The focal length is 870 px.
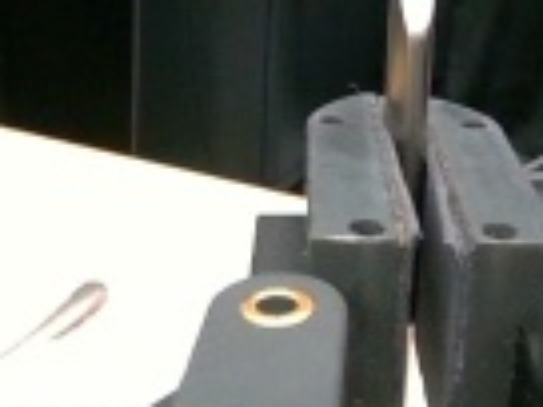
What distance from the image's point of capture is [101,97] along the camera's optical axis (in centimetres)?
163.5

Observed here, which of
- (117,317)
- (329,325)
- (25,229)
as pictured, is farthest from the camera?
(25,229)

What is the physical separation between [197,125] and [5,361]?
1.31 m

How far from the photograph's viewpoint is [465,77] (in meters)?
2.10

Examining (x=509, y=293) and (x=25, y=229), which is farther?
(x=25, y=229)

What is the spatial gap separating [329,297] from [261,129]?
1617mm

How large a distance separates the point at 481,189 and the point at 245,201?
47.3 cm

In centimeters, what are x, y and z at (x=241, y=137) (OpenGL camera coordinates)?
(-5.6, 13.1, -170.0)

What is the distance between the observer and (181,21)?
1601 millimetres

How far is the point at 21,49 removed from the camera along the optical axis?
160.9 centimetres

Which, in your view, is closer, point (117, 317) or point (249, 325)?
point (249, 325)

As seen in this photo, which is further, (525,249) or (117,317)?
(117,317)

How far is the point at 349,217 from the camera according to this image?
0.08 meters

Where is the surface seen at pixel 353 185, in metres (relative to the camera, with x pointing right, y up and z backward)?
(0.008, 0.002, -0.088)

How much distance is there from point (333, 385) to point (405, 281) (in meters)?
0.02

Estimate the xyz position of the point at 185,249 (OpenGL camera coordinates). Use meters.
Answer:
(-0.048, -0.025, -0.503)

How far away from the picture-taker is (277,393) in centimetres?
6.3

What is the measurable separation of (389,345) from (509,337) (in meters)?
0.01

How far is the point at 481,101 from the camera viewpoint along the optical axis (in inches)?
82.76

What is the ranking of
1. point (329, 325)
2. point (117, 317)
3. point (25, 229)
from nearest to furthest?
point (329, 325)
point (117, 317)
point (25, 229)

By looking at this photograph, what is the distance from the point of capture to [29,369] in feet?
1.25

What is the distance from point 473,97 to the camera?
210.8cm

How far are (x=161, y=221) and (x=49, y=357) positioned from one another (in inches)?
6.16
